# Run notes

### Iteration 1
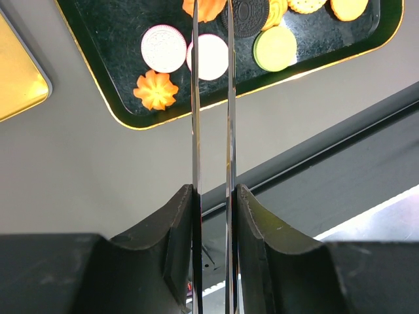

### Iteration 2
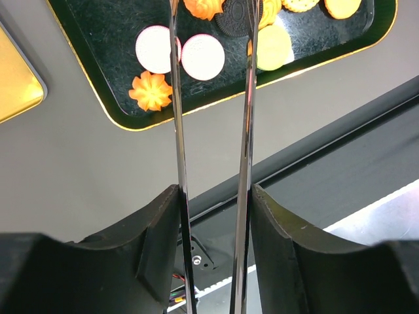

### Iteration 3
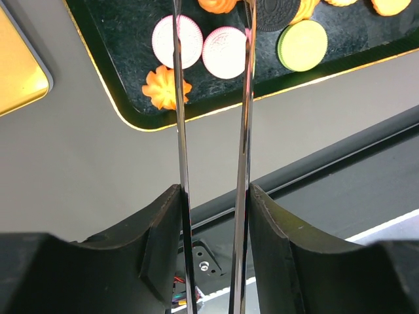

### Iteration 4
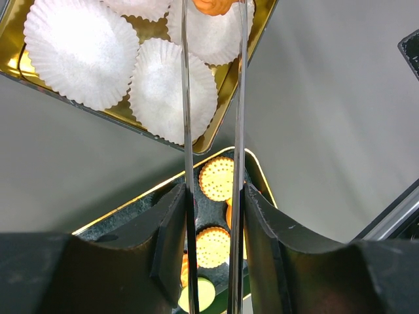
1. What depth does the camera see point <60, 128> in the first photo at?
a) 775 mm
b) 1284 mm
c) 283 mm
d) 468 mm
c) 283 mm
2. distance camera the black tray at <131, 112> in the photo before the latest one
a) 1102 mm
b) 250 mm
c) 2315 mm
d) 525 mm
b) 250 mm
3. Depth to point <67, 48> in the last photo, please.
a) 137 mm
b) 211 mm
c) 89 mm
b) 211 mm
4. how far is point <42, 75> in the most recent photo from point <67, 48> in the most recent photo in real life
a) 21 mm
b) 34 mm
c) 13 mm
b) 34 mm
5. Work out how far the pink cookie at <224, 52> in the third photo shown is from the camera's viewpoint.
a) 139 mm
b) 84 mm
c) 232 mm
c) 232 mm
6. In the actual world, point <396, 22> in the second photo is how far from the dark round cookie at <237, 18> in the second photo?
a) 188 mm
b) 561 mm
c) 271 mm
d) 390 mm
a) 188 mm
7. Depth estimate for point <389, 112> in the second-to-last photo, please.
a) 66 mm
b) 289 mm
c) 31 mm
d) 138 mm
b) 289 mm
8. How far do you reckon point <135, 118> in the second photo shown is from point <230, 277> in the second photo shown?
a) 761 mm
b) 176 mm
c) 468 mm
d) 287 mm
d) 287 mm
